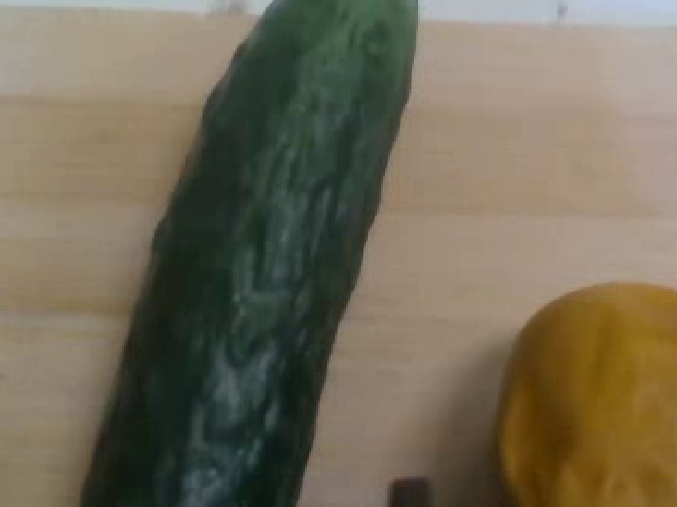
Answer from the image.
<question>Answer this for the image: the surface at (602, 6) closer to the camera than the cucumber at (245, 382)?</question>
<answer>no</answer>
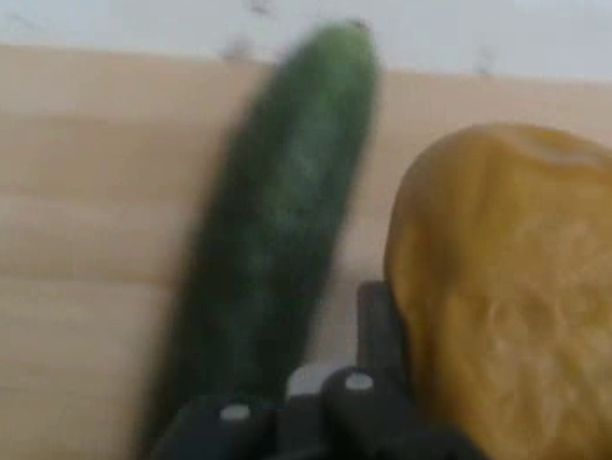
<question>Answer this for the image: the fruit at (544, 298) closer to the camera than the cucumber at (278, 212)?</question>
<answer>yes</answer>
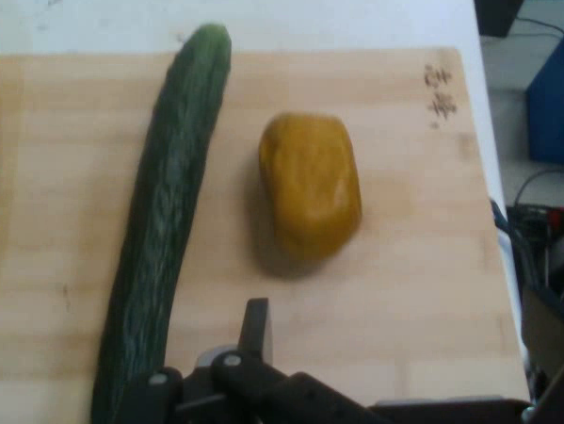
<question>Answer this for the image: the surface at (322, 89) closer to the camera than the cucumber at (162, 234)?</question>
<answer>no</answer>
